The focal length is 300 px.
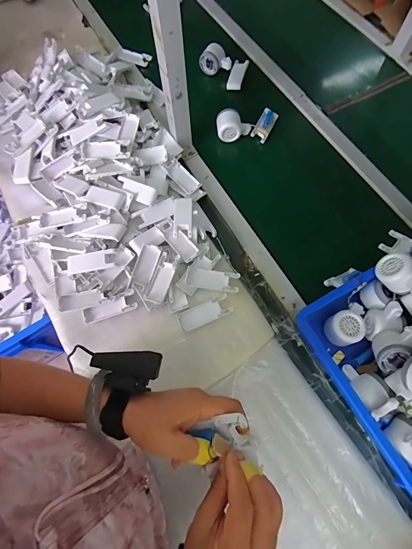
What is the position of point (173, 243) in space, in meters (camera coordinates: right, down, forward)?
(-0.067, -0.062, 0.614)

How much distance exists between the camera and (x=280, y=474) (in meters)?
0.497

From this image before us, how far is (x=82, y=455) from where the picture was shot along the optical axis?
0.278 meters

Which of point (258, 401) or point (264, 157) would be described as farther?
point (264, 157)

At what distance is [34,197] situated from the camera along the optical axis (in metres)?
0.682

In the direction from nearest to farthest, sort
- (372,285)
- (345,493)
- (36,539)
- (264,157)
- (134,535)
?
(36,539), (134,535), (345,493), (372,285), (264,157)

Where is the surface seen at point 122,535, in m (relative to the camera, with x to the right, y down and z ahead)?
(-0.072, 0.224, 0.260)

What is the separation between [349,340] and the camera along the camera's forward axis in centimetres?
52.7

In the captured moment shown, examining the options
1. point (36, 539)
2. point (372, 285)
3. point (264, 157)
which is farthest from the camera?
point (264, 157)

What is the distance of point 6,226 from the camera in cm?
85.6

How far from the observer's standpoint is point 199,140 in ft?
2.636

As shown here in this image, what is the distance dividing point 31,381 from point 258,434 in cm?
36.9

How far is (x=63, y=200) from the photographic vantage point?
0.662 metres

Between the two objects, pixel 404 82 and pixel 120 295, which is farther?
pixel 404 82

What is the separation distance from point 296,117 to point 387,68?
42.6cm

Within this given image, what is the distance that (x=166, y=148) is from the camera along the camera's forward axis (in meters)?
0.675

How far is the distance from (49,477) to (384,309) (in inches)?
21.28

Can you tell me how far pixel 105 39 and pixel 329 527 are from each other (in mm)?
1278

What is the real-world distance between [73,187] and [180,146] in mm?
265

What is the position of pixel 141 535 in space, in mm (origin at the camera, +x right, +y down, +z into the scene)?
(-59, 239, 278)

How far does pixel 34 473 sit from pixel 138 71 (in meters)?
0.936

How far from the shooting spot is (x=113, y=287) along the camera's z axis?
610 millimetres
